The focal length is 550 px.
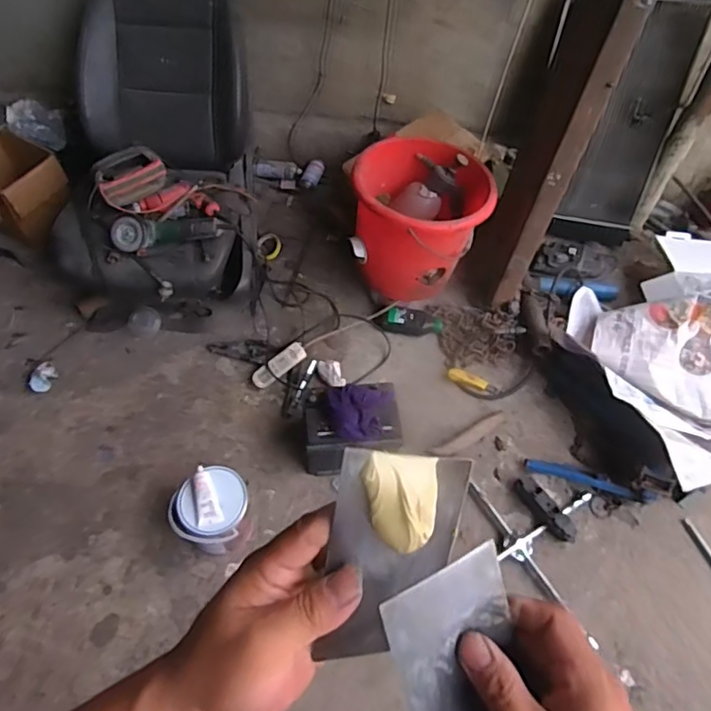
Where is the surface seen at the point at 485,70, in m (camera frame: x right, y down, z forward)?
(0.441, -0.990, 1.845)

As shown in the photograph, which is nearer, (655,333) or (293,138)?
(655,333)

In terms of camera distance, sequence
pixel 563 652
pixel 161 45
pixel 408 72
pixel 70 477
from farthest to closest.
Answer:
pixel 408 72, pixel 161 45, pixel 70 477, pixel 563 652

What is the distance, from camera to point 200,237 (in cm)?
145.4

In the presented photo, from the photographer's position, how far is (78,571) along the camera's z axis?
1318 millimetres

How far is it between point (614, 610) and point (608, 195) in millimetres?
1284

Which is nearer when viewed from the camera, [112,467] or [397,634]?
[397,634]

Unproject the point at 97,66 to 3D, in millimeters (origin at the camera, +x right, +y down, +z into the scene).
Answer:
(-791, -885, 1569)

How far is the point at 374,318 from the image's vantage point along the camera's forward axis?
1748 mm

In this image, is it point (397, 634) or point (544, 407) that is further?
point (544, 407)

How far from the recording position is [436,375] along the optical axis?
5.324ft

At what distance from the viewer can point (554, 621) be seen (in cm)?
32.8

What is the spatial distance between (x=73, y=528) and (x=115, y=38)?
1.404 meters

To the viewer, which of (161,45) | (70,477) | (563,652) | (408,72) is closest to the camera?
(563,652)

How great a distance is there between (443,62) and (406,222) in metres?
0.912

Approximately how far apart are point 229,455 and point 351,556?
3.975 feet

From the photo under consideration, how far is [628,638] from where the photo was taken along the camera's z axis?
4.533 feet

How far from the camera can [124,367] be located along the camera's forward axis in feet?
5.247

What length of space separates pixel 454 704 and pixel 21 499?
1.392 meters

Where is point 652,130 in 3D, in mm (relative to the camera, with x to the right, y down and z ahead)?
(935, -724, 1746)

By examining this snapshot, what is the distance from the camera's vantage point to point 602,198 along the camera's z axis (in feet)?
6.291

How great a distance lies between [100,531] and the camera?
136.0 centimetres

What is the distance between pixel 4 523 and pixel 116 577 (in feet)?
1.061
